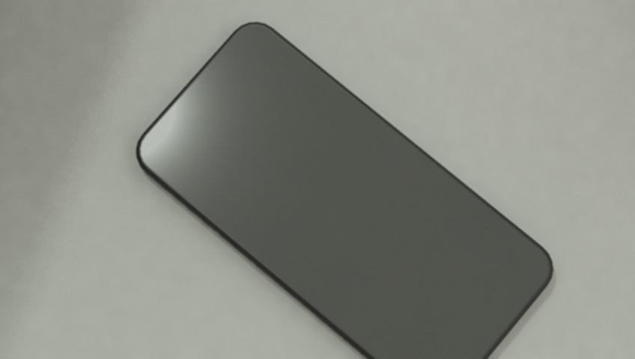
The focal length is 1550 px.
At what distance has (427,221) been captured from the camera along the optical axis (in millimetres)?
550

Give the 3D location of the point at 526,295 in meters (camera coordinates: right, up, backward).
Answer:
(0.073, -0.041, -0.545)

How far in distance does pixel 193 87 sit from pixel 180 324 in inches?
3.39

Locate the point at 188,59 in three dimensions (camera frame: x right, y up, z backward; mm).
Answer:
(-48, 44, -571)

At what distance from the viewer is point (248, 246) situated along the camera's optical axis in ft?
1.80

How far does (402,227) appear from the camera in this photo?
550 millimetres

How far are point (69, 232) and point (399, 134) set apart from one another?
0.12 meters

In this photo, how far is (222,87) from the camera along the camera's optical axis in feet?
1.84

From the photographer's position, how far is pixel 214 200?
0.55 metres

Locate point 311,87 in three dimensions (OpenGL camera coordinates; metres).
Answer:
(-0.002, 0.034, -0.560)

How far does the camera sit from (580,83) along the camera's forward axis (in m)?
0.57

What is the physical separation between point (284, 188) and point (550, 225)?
9.7cm

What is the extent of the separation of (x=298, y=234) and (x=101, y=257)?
2.82 inches

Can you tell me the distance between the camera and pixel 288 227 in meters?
0.55

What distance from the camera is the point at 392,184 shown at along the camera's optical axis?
1.814 ft

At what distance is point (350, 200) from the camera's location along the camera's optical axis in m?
0.55

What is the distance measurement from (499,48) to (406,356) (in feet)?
0.39
